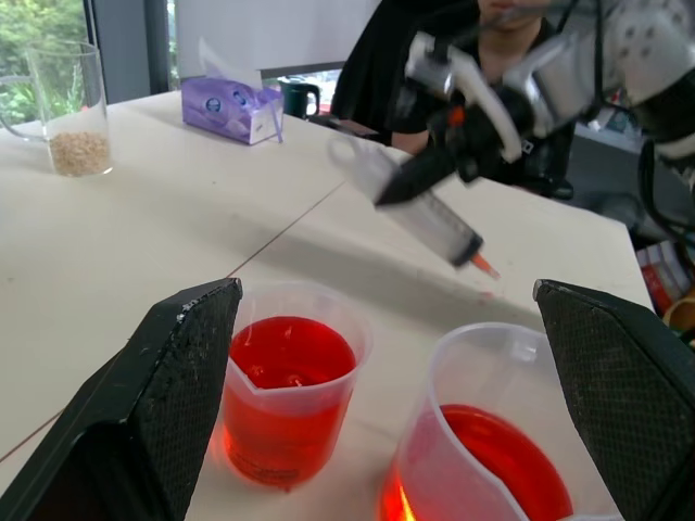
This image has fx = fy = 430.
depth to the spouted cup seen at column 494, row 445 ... 0.222 metres
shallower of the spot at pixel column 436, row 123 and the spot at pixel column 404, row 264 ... The spot at pixel column 436, row 123
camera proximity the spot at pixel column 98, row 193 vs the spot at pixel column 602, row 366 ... The spot at pixel column 602, row 366
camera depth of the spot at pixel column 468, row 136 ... 0.294 metres
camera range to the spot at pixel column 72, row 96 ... 0.413 metres
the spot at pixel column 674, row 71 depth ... 0.268 metres
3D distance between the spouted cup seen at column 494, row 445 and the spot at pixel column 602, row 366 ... 0.170 metres
